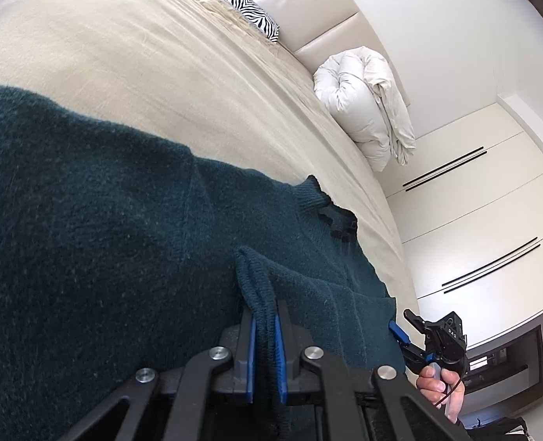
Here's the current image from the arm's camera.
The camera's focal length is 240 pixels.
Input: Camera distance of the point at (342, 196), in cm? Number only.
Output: 42
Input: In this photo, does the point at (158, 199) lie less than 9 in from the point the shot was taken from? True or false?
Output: true
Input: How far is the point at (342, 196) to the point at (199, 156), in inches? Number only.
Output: 13
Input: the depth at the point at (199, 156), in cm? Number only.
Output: 14
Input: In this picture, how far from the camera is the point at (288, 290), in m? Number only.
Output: 0.14
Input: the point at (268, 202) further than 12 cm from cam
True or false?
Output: true
